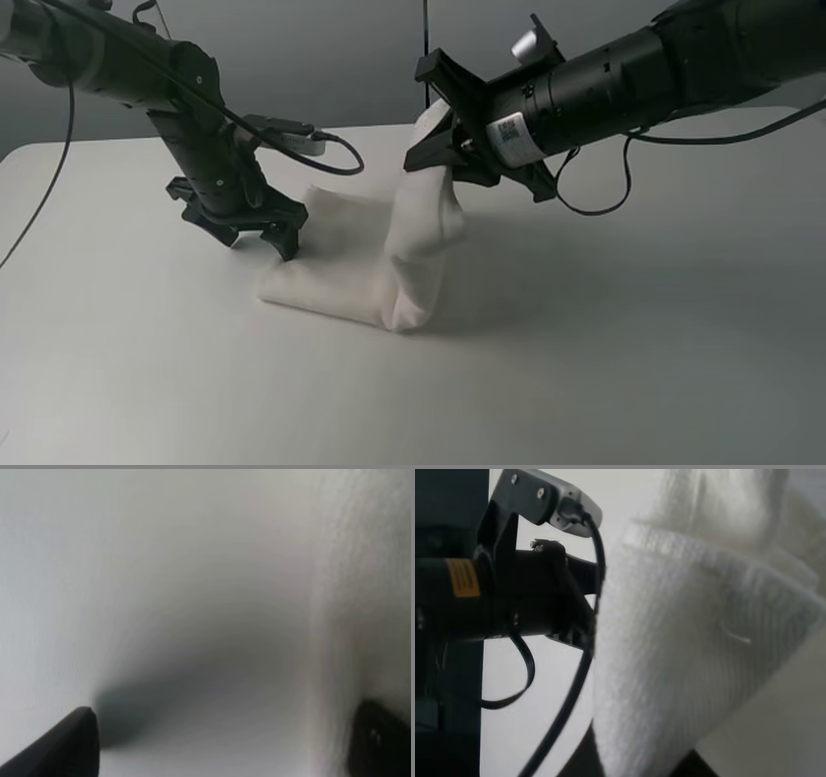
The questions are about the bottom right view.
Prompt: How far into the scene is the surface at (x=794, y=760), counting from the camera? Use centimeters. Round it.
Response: 24 centimeters

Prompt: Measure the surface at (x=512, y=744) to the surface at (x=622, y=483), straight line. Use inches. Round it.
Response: 16 inches

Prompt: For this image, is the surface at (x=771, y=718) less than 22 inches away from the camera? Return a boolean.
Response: true

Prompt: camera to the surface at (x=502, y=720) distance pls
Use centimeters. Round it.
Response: 62 centimeters

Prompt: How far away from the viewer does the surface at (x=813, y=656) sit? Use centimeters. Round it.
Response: 24 centimeters

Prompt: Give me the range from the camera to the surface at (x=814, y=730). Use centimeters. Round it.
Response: 23 centimeters

